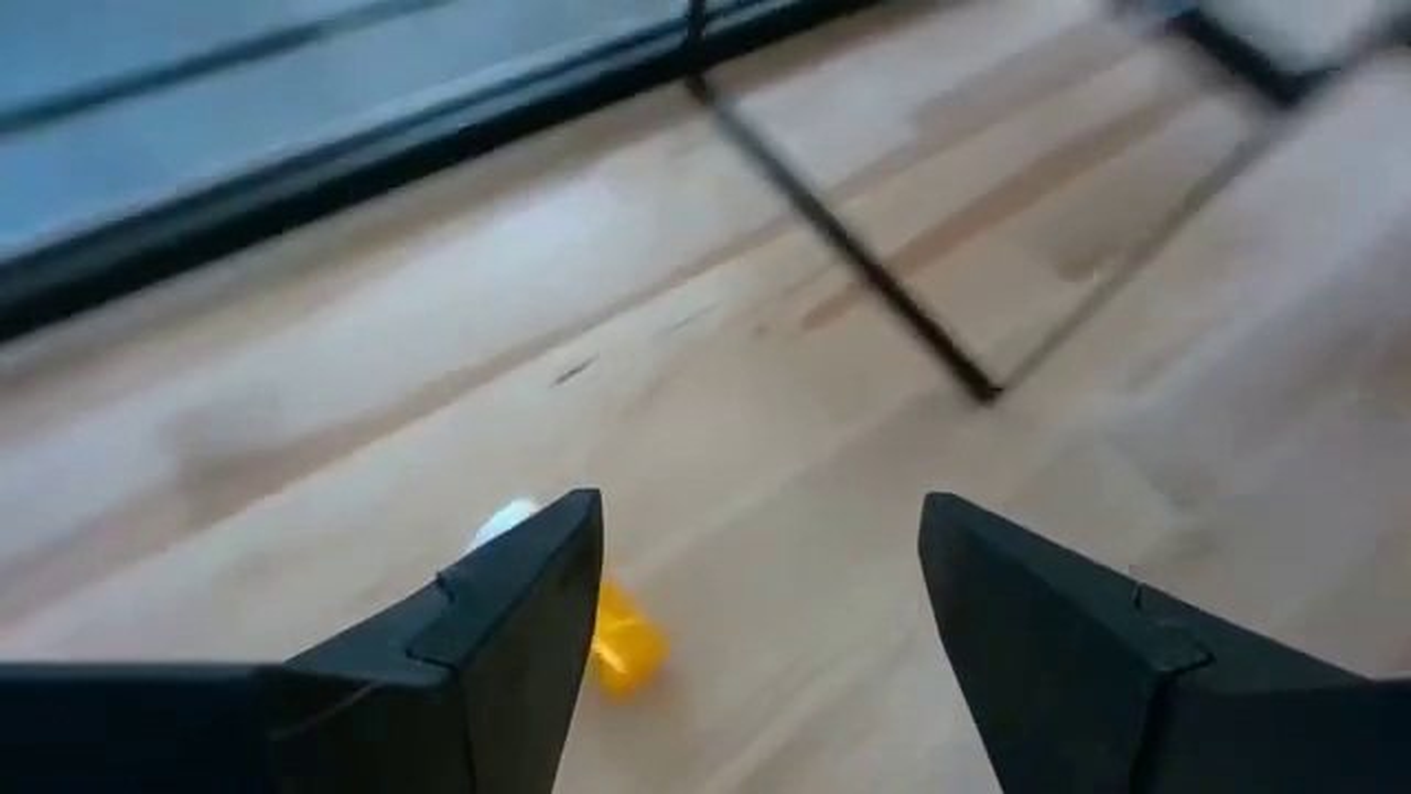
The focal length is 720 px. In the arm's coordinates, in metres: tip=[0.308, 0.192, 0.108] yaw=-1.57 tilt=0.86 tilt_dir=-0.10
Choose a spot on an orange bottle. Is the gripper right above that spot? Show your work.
Orange bottle: at (611, 642)
Spot straight below the gripper: (702, 658)
Error right in the picture ≈ -0.027 m
Error up in the picture ≈ 0.003 m
Picture right, in the arm's axes = (cos(yaw), sin(yaw)) = (cos(-1.57), sin(-1.57)) = (0.001, -1.000)
Picture up, in the arm's axes = (-sin(yaw), cos(yaw)) = (1.000, 0.001)
Move = error right × picture right + error up × picture up = -0.027 × (0.001, -1.000) + 0.003 × (1.000, 0.001) = (0.003, 0.027) m
New position = tip + move = (0.308, 0.192) + (0.003, 0.027) = (0.311, 0.219) m
Length of the move = √(0.003² + 0.027²) = 0.027 m
Lined up (within 0.02 m)? 0.027 ≥ 0.02, so no
